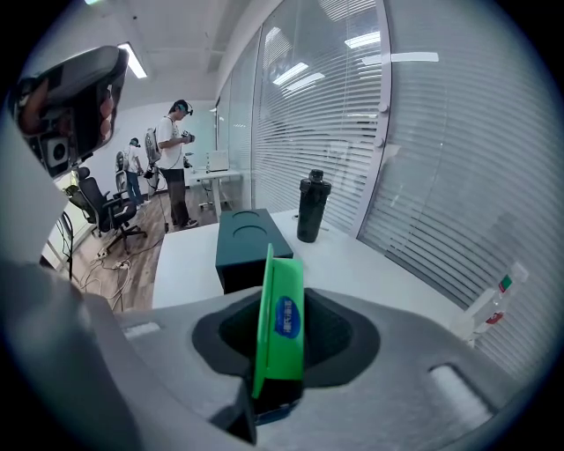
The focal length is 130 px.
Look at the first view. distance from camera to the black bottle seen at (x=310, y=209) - 0.358 m
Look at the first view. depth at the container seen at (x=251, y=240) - 0.289 m
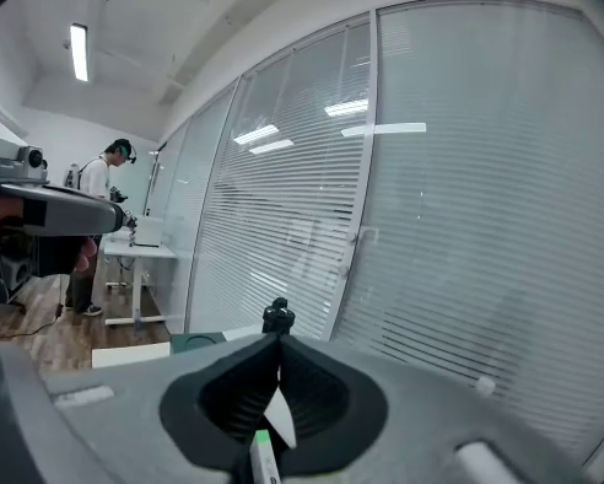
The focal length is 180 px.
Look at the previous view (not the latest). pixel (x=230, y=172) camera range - 1.572 m
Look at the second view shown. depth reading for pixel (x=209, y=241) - 1.137 m
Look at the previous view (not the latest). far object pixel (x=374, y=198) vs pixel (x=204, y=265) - Pixel (x=374, y=198)
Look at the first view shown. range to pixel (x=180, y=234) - 0.381 m
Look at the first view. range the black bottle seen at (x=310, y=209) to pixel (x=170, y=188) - 1.885 m
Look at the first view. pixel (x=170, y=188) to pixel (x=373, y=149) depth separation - 1.037 m
